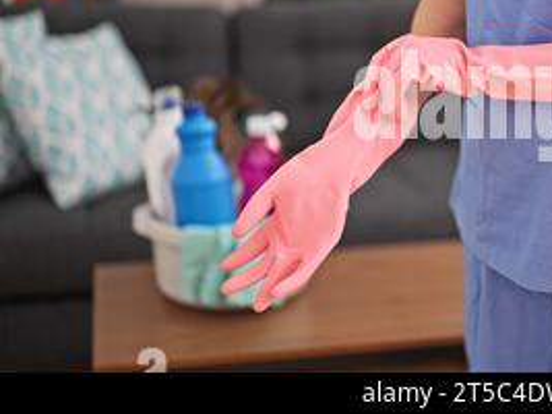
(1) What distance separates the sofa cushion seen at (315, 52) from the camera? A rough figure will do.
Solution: The distance between the lens and the sofa cushion seen at (315, 52) is 4.7 m.
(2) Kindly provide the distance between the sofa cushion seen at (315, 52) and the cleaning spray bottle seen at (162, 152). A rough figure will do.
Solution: A straight line from the sofa cushion seen at (315, 52) to the cleaning spray bottle seen at (162, 152) would be 1.3 m long.
